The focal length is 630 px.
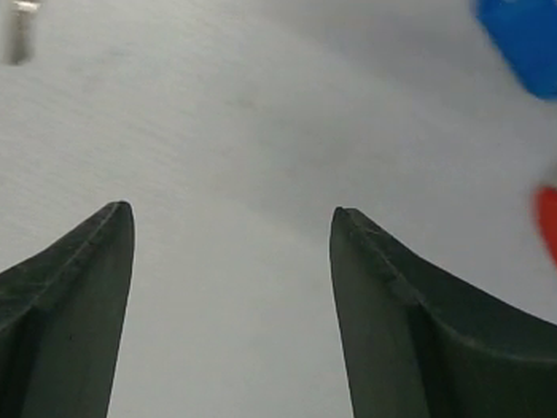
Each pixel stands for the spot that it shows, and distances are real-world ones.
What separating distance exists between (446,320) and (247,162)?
0.167 m

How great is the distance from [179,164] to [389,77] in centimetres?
8.8

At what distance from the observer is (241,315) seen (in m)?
0.290

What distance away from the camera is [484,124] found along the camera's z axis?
222 millimetres

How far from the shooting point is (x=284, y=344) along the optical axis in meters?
0.296

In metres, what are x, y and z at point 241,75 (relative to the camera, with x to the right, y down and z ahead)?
(-0.013, -0.048, 0.222)

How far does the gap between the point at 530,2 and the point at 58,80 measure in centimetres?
16.8

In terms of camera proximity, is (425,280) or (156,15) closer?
(425,280)

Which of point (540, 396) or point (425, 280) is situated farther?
point (425, 280)

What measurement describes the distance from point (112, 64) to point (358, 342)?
15.2 cm

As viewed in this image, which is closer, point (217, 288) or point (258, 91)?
point (258, 91)

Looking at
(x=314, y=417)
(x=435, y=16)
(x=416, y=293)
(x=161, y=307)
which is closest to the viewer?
(x=416, y=293)

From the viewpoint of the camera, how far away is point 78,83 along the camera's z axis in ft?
0.758

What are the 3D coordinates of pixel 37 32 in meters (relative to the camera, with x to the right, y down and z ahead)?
(-0.089, -0.065, 0.221)

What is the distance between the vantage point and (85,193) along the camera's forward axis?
261mm

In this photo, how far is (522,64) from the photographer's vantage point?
0.205 metres

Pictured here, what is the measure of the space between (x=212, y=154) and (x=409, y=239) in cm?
8.5

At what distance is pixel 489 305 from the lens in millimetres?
90

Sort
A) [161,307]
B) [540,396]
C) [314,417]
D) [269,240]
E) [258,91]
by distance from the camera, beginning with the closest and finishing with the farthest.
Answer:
[540,396]
[258,91]
[269,240]
[161,307]
[314,417]

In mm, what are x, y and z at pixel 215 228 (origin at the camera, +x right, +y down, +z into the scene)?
(-26, 8, 263)

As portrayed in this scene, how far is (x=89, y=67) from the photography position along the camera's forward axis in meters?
0.227

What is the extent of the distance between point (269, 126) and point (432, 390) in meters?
0.166

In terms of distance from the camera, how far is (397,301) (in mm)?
91
